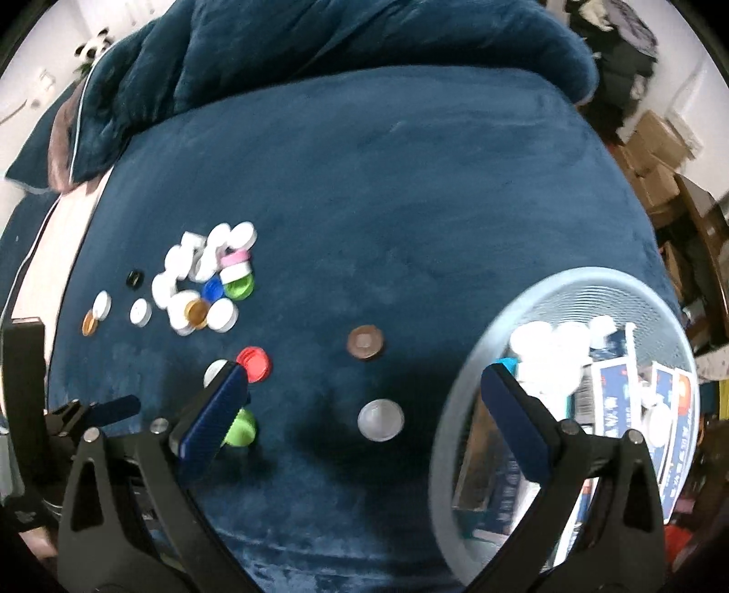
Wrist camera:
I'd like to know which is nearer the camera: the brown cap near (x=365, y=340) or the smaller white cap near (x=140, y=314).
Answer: brown cap
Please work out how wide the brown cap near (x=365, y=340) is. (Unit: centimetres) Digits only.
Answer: 2.7
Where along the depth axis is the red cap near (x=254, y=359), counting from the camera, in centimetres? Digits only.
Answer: 21.1
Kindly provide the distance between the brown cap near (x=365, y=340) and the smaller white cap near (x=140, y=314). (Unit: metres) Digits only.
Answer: 0.249
